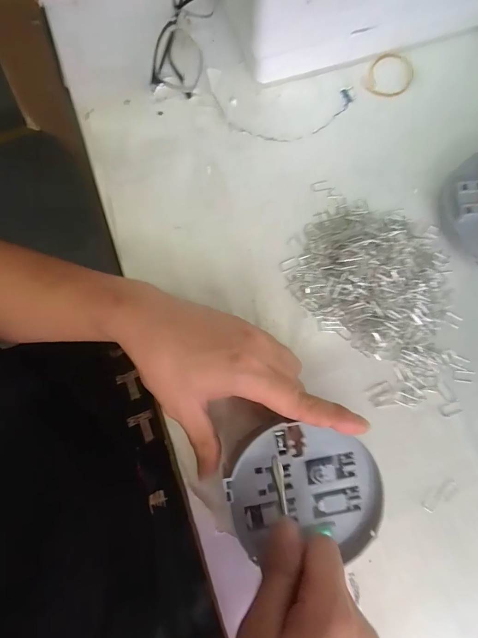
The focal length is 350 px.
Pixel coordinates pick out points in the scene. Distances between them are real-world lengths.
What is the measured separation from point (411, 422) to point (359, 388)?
0.046m

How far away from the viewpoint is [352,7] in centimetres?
27.6

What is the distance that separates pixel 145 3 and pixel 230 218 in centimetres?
26.4

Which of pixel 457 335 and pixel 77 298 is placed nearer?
pixel 77 298

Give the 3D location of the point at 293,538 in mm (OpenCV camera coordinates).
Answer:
(32, 129, 208)

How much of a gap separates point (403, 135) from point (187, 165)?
199 mm

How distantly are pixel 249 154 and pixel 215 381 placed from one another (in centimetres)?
21.4

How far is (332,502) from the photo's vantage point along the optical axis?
0.813 feet

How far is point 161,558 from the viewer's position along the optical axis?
1.286 feet

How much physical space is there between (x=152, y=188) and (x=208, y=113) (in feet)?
0.297

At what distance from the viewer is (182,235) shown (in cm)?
30.2

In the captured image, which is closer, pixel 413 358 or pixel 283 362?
pixel 283 362

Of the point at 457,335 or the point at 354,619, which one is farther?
the point at 457,335

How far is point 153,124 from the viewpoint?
1.066 ft

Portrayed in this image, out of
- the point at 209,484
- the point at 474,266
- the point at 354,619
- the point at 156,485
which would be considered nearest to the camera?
the point at 354,619

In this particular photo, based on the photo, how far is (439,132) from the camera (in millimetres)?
328

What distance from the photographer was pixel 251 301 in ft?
0.963

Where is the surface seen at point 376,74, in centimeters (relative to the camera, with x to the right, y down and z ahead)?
(13.1, -23.4, 33.8)

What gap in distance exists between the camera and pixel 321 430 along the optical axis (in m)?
0.252

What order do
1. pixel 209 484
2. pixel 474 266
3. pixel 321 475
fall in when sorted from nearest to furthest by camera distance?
1. pixel 321 475
2. pixel 209 484
3. pixel 474 266

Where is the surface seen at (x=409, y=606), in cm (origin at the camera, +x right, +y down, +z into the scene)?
(12.1, 20.4, 25.1)

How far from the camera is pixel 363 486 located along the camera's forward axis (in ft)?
0.816

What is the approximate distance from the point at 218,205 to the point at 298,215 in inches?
2.80
